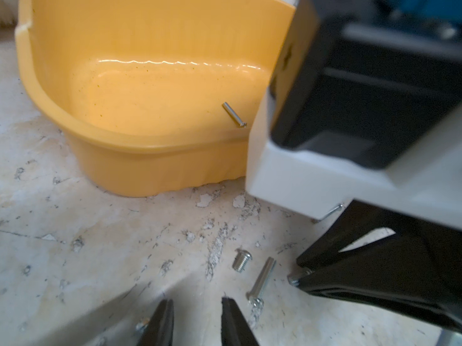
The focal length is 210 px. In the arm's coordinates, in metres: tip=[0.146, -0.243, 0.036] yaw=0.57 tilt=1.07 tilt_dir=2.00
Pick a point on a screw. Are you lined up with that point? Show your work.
Screw: at (243, 256)
Going straight down, the gripper lands at: (188, 313)
Error right in the image ~ 0.035 m
Error up in the image ~ 0.031 m
Image right, in the arm's axes = (cos(yaw), sin(yaw)) = (cos(0.57), sin(0.57)) = (0.842, 0.540)
Image up, in the arm's axes = (-sin(yaw), cos(yaw)) = (-0.540, 0.842)
Move = error right * image right + error up * image up = 0.035 * (0.842, 0.540) + 0.031 * (-0.540, 0.842) = (0.013, 0.045) m
New position = tip + move = (0.146, -0.243) + (0.013, 0.045) = (0.159, -0.198) m
Distance to move = sqrt(0.013**2 + 0.045**2) = 0.047 m
Lined up (within 0.02 m)? 0.047 >= 0.02, so no
